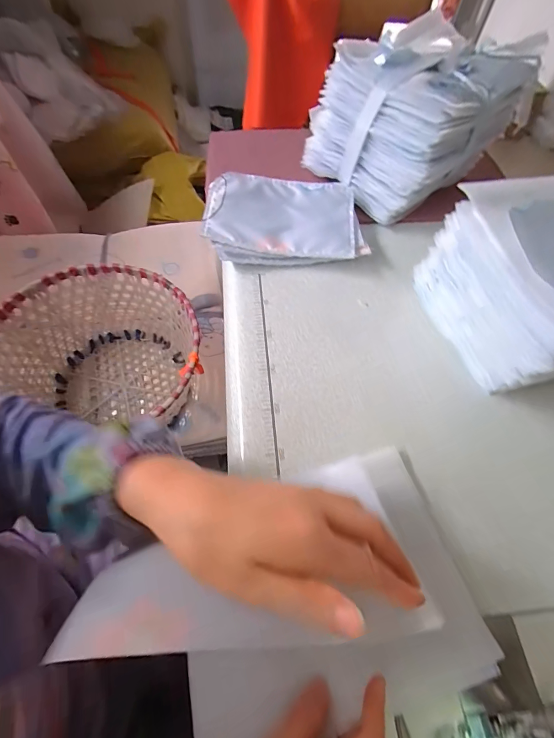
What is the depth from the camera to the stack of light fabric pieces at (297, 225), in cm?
48.8
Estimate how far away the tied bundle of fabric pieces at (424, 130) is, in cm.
50.3
